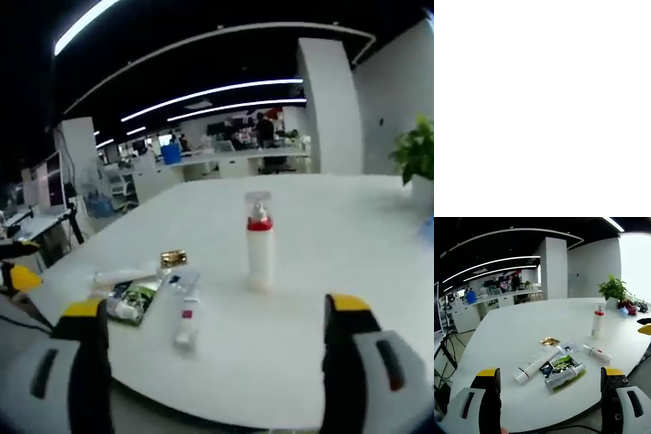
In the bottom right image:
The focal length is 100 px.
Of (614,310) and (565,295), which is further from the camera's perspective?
(565,295)

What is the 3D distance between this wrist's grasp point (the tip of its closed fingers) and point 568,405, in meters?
0.158

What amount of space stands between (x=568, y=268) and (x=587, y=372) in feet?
12.911

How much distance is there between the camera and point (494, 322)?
680mm

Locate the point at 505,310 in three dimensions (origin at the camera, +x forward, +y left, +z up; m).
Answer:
(0.964, 0.396, 0.163)

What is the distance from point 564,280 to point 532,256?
8.654ft

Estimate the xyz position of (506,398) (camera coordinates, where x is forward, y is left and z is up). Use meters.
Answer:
(0.190, 0.102, -0.196)

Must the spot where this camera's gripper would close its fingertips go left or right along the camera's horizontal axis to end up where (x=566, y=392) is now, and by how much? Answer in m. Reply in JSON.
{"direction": "right", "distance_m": 0.057}

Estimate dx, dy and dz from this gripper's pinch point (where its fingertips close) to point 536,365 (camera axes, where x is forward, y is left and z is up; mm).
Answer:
(152, 23, -70)

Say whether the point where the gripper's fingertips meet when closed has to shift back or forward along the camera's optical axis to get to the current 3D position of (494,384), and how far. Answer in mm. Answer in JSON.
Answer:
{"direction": "back", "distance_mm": 52}

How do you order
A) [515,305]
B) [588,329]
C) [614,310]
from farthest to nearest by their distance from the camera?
[515,305] > [614,310] > [588,329]

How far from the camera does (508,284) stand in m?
4.399

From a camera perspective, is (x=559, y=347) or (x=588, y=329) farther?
(x=588, y=329)

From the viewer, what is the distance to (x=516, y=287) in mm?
3584

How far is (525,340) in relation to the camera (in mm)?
442

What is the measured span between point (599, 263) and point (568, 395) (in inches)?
119.12

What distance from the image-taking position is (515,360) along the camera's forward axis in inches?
12.81

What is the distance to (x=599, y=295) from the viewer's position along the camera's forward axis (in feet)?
7.613

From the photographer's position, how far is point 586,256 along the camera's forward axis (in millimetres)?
2244

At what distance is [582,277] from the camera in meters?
2.712

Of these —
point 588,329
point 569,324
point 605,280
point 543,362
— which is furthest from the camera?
point 605,280

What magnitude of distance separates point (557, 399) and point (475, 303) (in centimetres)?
286.6

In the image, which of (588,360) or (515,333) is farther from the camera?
(515,333)

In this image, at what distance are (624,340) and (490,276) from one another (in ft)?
19.547

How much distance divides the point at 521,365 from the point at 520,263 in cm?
596.5

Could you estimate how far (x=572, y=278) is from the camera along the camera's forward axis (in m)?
3.196

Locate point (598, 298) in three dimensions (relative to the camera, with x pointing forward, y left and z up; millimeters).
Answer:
(1318, -897, 437)
